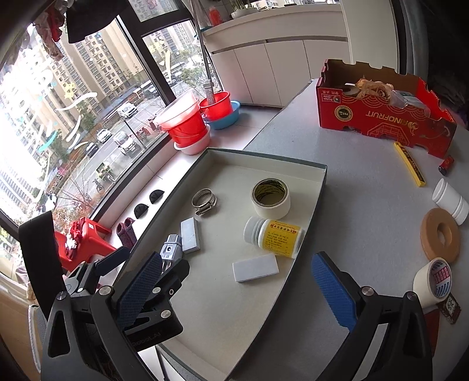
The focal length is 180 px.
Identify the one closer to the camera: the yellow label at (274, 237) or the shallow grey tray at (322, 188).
The yellow label.
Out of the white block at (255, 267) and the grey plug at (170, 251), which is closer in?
The white block.
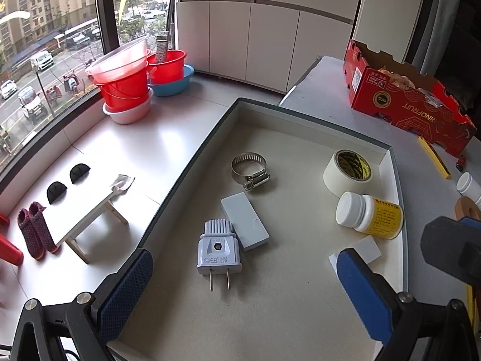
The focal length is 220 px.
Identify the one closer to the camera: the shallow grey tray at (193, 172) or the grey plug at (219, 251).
The grey plug.
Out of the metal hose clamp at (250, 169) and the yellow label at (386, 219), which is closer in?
The yellow label.
